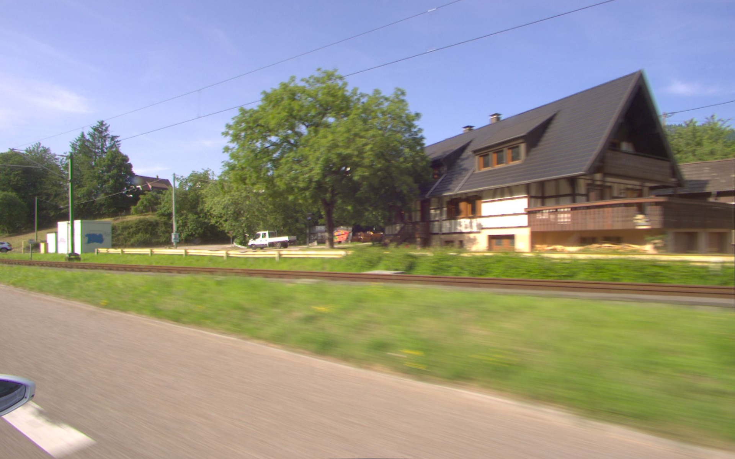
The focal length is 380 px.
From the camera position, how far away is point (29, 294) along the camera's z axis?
31.2 ft

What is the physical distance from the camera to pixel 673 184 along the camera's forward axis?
853 inches

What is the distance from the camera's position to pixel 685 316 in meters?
4.53

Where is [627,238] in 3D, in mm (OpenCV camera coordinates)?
(11924, 94, 17286)

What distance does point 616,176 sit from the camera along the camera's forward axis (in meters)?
18.9

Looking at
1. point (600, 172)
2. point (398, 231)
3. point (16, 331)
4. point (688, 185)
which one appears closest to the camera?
point (16, 331)

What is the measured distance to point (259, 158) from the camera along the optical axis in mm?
26353

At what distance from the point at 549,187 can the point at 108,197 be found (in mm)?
87832

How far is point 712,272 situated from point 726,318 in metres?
7.29

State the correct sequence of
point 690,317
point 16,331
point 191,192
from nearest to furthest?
point 690,317, point 16,331, point 191,192

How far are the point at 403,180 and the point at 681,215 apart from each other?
13639mm

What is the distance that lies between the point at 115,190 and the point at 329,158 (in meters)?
77.1

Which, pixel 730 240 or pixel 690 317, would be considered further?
pixel 730 240

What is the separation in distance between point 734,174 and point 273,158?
30659 millimetres

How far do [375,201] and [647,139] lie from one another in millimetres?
16677

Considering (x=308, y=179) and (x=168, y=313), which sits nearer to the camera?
(x=168, y=313)

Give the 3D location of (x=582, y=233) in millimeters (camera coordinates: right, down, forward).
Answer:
(10893, -170, 19105)

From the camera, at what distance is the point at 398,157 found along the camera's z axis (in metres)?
24.3

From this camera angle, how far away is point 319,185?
1128 inches

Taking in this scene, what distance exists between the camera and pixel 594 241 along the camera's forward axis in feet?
61.5

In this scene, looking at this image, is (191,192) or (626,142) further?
(191,192)

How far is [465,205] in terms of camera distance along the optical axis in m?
24.6

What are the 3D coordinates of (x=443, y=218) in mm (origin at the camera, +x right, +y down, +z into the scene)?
(5317, -1234, 26461)
